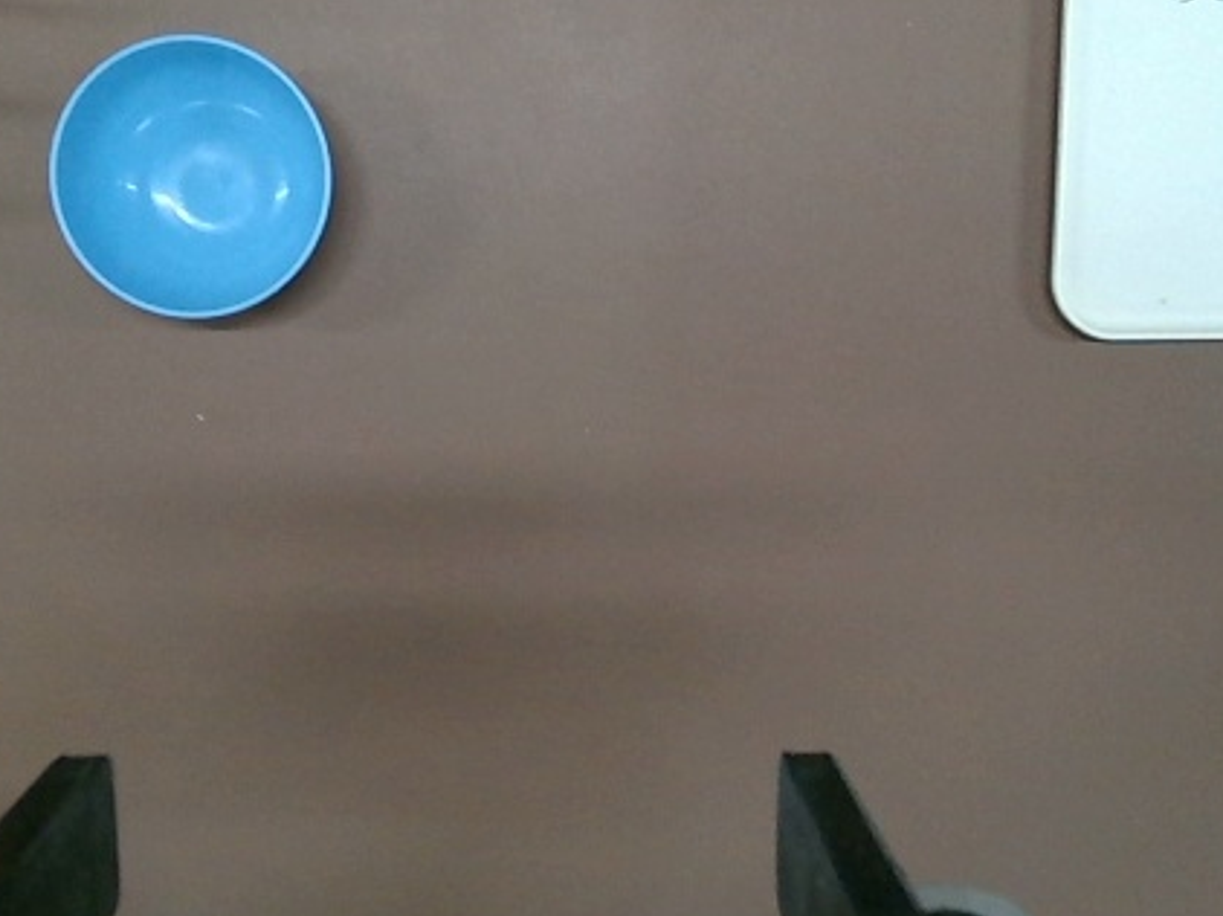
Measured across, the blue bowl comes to 134 millimeters.
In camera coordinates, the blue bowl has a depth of 569 millimeters.
